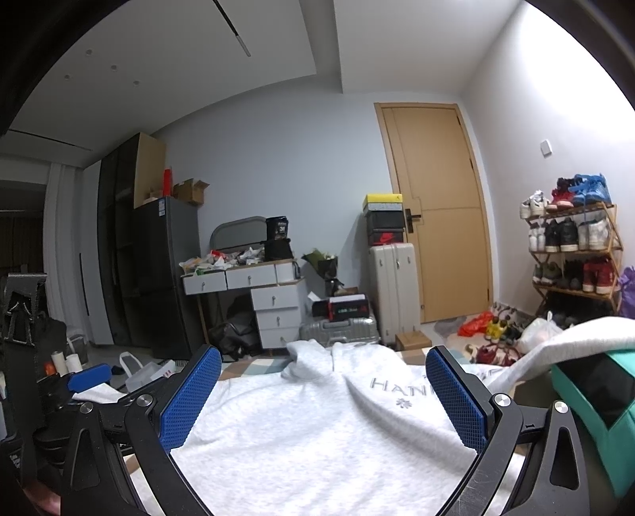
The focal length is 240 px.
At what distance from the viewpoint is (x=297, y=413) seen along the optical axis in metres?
0.416

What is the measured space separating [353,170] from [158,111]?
2.106m

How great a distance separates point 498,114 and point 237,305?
278.3cm

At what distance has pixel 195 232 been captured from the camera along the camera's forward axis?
2.023m

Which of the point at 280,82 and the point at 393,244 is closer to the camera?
the point at 393,244

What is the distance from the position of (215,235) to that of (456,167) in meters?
2.266

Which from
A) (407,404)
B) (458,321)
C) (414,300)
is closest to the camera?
(407,404)

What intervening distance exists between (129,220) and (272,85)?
6.326 feet

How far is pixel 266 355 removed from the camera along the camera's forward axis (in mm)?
1711

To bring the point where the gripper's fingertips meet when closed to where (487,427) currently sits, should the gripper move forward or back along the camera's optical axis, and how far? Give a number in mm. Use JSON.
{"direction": "back", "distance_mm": 70}

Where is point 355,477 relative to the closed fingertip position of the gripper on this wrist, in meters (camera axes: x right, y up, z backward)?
(0.039, -0.235, -0.113)

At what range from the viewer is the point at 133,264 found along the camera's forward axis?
5.764 ft

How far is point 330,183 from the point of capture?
196.3 cm

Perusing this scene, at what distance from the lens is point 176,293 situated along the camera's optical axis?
1.680 metres

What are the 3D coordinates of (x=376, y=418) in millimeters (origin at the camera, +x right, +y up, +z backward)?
(87, -243, -358)

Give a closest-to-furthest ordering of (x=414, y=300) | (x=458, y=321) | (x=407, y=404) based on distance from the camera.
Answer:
(x=407, y=404) → (x=414, y=300) → (x=458, y=321)

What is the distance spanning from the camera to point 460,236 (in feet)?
6.255

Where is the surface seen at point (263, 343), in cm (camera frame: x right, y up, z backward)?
(-44.7, -49.4, -167.8)

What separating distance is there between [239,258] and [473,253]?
1972mm

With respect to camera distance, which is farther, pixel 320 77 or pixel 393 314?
pixel 320 77

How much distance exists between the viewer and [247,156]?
1.992m

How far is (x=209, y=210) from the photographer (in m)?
2.069

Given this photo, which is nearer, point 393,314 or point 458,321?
point 393,314

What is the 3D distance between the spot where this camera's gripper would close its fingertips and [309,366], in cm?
41.8

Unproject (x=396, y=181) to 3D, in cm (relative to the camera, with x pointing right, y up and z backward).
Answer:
(59.9, 79.1, -191.5)

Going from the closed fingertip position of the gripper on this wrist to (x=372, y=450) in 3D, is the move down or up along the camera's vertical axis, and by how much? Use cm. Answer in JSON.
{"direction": "down", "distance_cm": 22.8}

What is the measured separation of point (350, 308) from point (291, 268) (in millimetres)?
543
